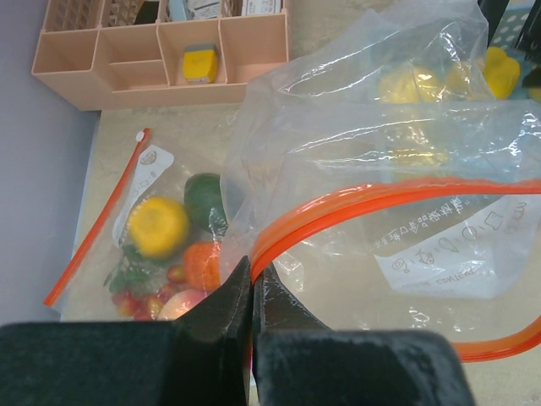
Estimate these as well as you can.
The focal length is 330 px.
**Question:** Give me the depth of the point at 521,15.
[A] 74.7 centimeters [B] 36.9 centimeters [C] 151.2 centimeters
**Answer:** [B] 36.9 centimeters

**Question:** From the camera's point of view, which is nearer: the point at 165,214 or the point at 109,74?
[A] the point at 109,74 [B] the point at 165,214
**Answer:** [B] the point at 165,214

**Question:** Along the viewing direction, how far away is the point at 106,114?
[A] 95.4 centimeters [B] 49.0 centimeters [C] 25.2 centimeters
**Answer:** [B] 49.0 centimeters

**Question:** I need to know: is the point at 45,379 over 4.2 centimeters from the camera?
[A] Yes [B] No
**Answer:** [B] No

**Question:** Find how much deeper the point at 377,74 is than the point at 224,369 in this image.
[A] 25.2 centimeters [B] 14.1 centimeters
**Answer:** [A] 25.2 centimeters

**Question:** Between the point at 106,114 and the point at 109,74, what's the distance?
[A] 7.5 centimeters [B] 11.2 centimeters [C] 5.0 centimeters [D] 3.3 centimeters
**Answer:** [A] 7.5 centimeters

